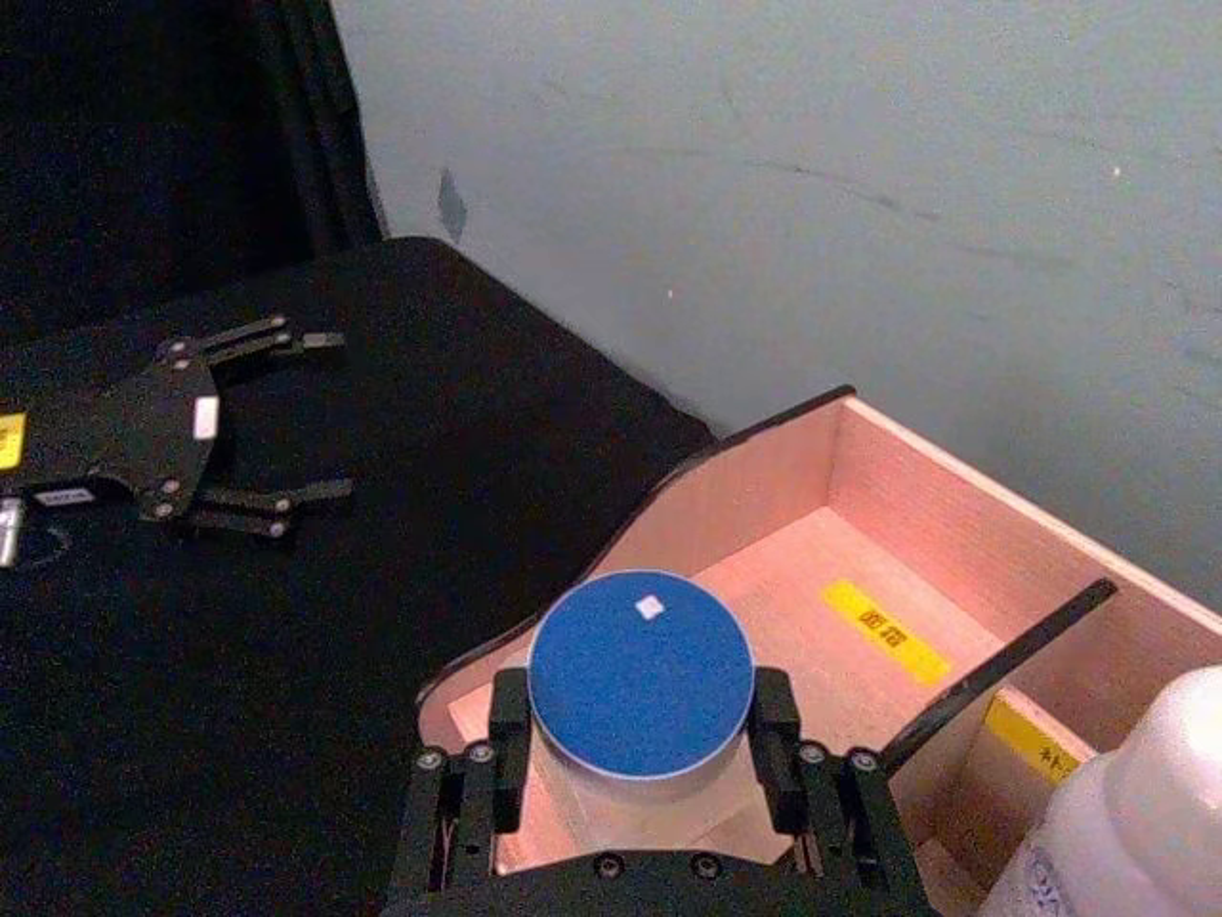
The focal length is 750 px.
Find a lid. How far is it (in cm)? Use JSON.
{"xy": [642, 675], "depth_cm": 15.3}
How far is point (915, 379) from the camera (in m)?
0.350
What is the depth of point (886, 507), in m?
0.283
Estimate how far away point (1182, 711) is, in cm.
11.7
